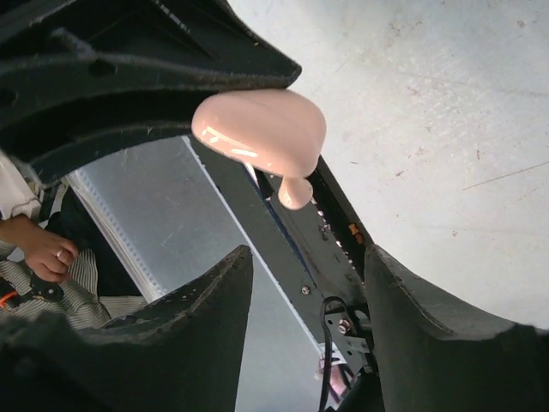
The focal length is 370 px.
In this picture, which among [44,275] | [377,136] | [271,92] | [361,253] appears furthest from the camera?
[44,275]

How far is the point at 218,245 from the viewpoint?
19.18 inches

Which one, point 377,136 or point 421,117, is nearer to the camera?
point 421,117

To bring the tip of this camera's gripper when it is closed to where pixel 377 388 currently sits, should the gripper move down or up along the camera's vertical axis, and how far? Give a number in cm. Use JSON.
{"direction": "down", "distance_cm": 15.6}

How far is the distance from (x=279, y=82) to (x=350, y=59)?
11.5 centimetres

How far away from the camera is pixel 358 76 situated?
0.257 m

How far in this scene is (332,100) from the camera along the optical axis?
0.281m

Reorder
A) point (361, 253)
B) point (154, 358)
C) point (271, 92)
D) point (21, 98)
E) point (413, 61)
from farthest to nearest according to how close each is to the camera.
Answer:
point (361, 253) > point (413, 61) > point (271, 92) > point (21, 98) > point (154, 358)

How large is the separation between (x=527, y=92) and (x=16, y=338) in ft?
0.781

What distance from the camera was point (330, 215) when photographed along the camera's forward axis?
34.0 cm

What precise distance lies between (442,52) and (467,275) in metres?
0.160

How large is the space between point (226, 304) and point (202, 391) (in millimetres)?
25

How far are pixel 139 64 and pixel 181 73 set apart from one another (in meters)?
0.016

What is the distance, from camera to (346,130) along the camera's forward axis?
0.932ft

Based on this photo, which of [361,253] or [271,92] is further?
[361,253]

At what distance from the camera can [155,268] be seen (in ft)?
2.200

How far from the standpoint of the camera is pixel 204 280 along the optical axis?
4.23 inches

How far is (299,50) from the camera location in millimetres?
281

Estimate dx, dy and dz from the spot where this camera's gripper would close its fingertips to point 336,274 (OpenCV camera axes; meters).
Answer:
(0.048, 0.049, 0.212)

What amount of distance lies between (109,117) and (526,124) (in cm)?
22.0

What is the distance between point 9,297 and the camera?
2.964 feet

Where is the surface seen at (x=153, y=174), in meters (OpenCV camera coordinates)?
(-0.162, -0.043, 0.518)

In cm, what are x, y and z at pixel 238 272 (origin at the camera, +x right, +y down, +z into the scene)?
(-1.1, 2.1, 12.1)

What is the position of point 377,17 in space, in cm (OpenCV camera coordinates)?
(6.6, -12.1, 23.0)

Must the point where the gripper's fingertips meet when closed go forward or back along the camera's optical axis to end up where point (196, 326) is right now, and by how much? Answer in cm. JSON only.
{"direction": "back", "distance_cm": 6.9}

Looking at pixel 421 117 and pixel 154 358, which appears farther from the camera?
pixel 421 117

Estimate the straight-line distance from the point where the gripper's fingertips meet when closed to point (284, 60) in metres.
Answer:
0.087
